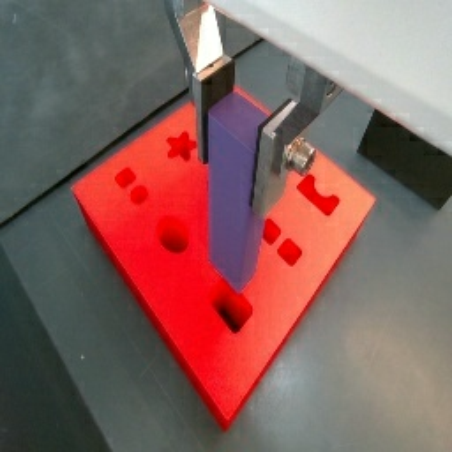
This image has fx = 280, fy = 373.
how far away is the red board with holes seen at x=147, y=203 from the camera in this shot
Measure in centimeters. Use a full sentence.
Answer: Seen from the camera, the red board with holes seen at x=147, y=203 lies at a depth of 27.7 cm.
